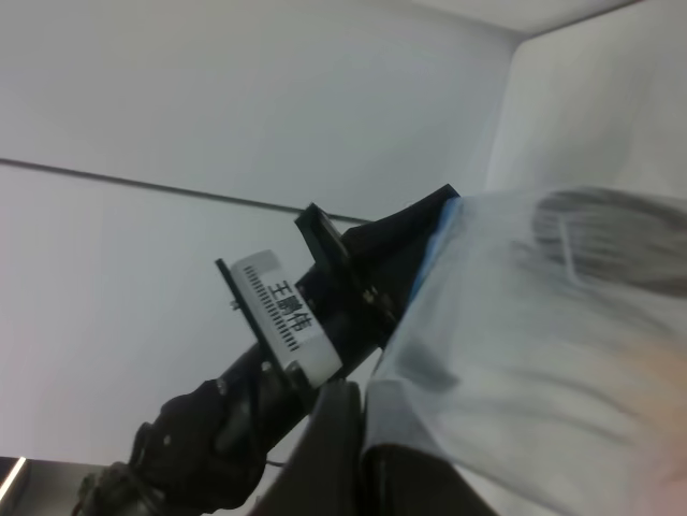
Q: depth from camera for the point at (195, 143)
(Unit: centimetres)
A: 72.6 centimetres
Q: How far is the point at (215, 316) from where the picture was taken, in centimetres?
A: 80.1 centimetres
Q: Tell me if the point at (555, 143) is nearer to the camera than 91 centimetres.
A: yes
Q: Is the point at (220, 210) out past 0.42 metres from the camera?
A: yes
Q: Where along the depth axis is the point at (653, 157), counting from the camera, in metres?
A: 0.514 metres
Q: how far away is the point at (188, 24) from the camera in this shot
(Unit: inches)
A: 26.9 inches
